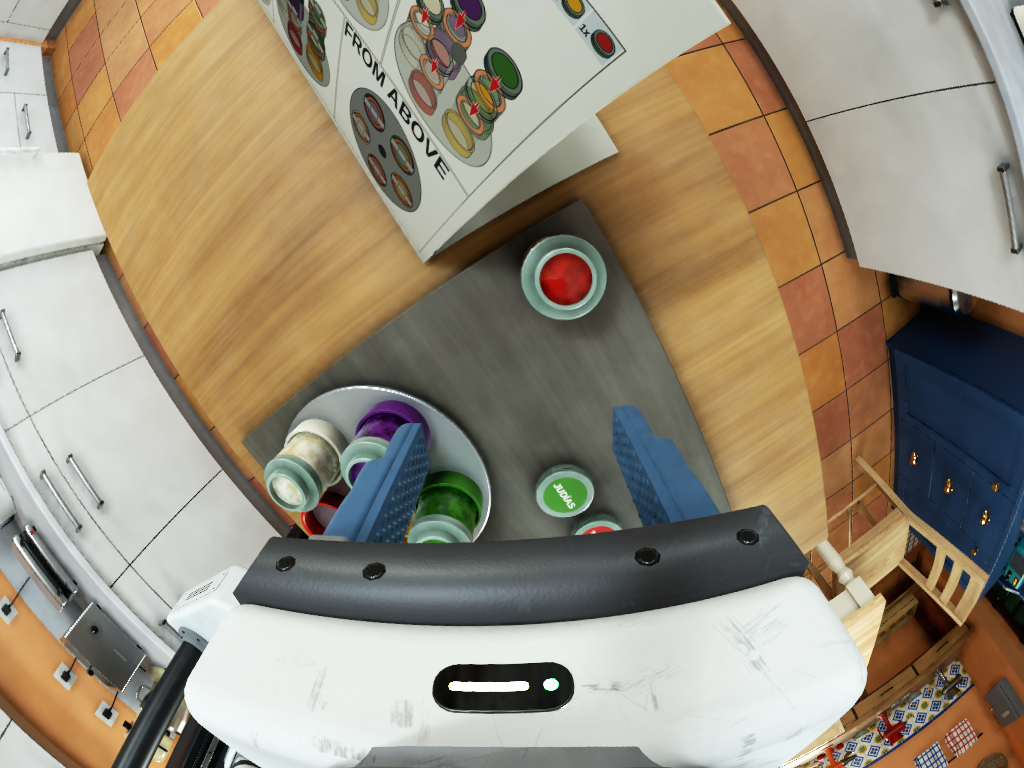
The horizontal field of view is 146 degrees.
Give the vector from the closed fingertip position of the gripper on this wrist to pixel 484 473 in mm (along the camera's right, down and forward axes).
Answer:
(-29, 64, 217)

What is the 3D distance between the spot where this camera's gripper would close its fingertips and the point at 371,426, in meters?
0.195

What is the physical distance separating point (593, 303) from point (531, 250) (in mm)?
54

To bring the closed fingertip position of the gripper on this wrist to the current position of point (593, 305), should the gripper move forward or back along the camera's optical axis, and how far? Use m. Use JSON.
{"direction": "forward", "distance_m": 0.100}

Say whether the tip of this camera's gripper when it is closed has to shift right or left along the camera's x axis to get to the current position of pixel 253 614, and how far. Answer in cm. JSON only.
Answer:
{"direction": "left", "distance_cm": 5.0}

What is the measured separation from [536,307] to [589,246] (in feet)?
0.177

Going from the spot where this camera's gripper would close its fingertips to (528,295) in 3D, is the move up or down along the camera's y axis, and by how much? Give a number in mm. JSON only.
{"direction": "up", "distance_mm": 80}

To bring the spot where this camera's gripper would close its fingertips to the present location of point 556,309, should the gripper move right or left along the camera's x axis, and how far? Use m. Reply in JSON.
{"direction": "right", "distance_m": 0.027}

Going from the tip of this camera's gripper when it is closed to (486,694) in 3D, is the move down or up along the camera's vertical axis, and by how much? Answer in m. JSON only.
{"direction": "down", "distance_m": 0.019}

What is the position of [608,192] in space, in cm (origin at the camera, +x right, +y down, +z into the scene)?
(8.2, -16.2, 30.8)

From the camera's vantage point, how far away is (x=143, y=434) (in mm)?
1065

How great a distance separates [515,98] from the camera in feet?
0.408

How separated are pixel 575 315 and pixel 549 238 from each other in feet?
0.178

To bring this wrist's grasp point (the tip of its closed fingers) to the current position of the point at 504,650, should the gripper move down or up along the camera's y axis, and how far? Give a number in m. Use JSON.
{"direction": "down", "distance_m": 0.017}

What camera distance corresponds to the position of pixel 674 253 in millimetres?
324

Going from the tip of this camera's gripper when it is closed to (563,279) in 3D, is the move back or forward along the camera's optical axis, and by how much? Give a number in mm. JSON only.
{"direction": "forward", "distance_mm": 90}

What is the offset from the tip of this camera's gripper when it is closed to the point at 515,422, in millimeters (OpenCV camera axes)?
(1, 14, 210)

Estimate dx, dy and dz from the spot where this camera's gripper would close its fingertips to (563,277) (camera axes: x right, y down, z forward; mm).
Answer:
(31, -90, 90)

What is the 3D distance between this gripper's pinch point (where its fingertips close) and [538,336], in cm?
19.2

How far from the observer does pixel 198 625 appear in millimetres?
438
